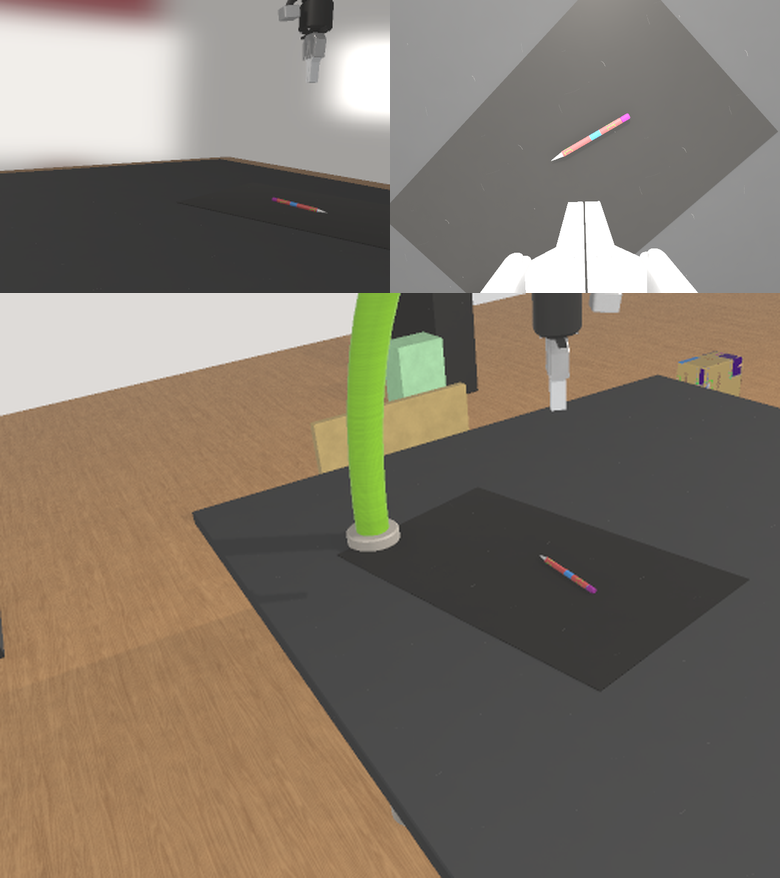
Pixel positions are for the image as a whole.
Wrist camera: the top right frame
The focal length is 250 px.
The gripper-frame move from the fingertips to the pen is 0.6 inches right, 0.5 inches up and 9.8 inches forward.
